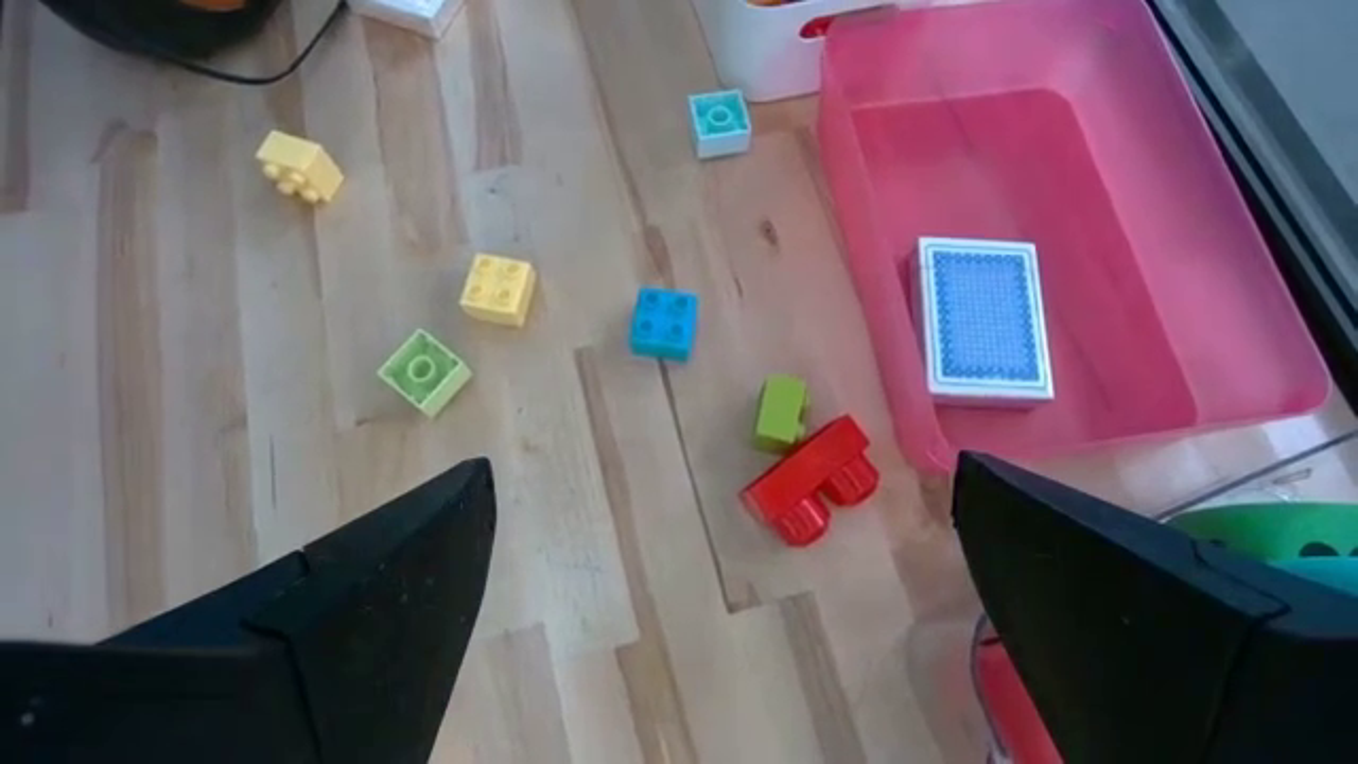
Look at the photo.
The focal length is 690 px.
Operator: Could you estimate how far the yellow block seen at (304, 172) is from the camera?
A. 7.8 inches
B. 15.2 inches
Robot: B
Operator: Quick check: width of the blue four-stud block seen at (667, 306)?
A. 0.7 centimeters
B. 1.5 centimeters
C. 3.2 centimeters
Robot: C
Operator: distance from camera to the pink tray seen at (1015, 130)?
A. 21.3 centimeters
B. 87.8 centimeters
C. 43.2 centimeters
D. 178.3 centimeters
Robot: C
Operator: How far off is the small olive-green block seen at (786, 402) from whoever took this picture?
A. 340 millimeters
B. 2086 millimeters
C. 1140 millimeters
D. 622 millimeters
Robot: A
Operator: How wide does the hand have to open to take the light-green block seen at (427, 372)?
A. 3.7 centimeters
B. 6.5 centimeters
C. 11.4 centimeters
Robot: A
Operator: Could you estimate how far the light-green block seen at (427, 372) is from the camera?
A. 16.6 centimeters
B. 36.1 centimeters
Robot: B
